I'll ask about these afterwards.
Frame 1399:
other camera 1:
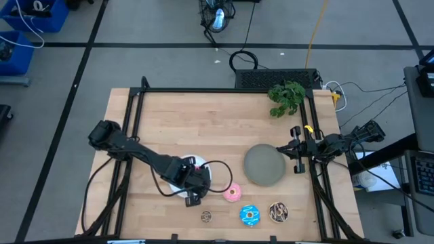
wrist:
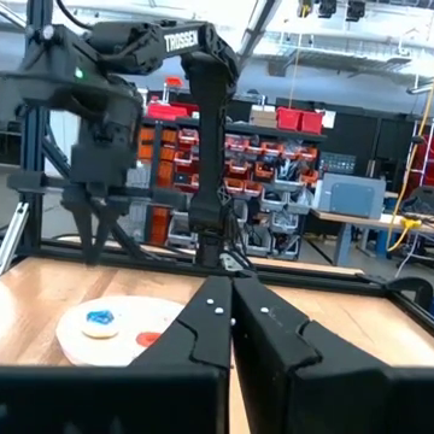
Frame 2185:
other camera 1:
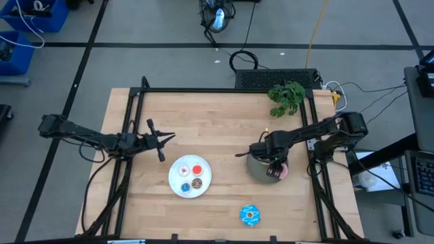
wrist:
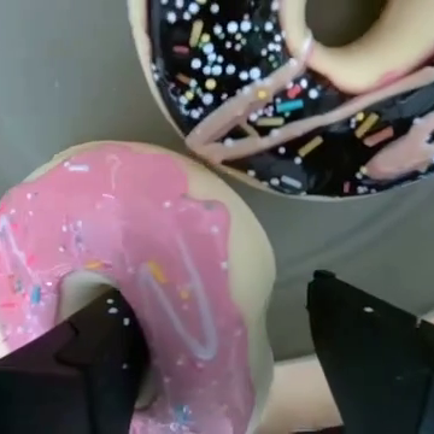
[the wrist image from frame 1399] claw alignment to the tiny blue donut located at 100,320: left: 13 centimeters, down: 25 centimeters
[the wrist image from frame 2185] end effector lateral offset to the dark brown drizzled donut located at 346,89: right: 2 centimeters
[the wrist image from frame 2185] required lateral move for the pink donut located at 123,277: left
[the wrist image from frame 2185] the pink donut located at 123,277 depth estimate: 8 centimeters
